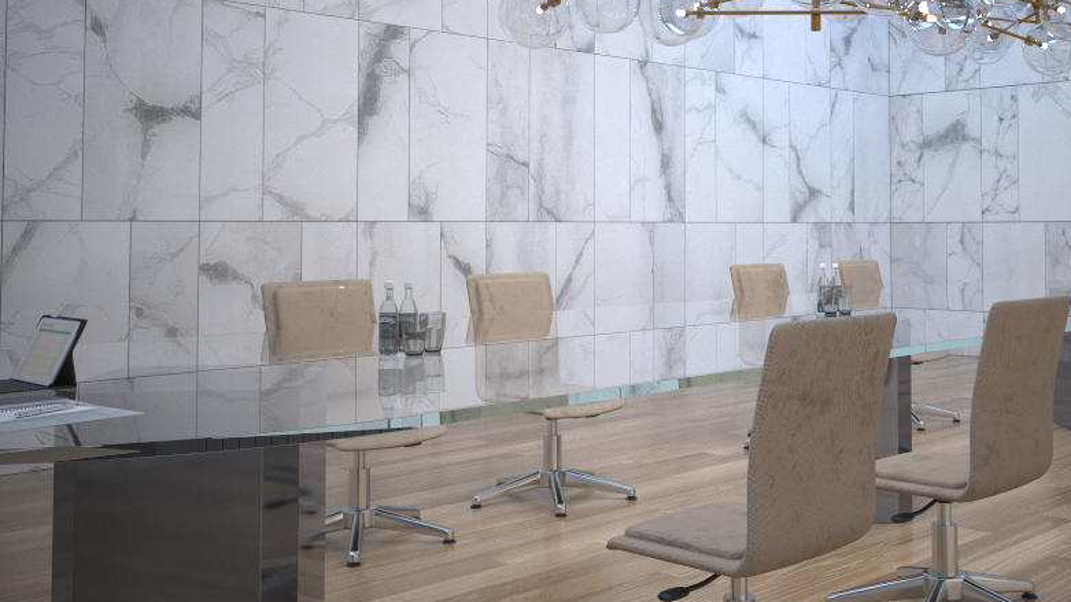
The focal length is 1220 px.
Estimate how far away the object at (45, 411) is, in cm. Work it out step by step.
Endpoints: (6, 415), (86, 404)
Real span ≈ 16.1 cm
Span in the image = √((86 − 6)² + (415 − 404)²) = 81 px
Depth = focal length × real span ÷ span in the image = 1220 × 16.1 ÷ 81 = 242.5 cm
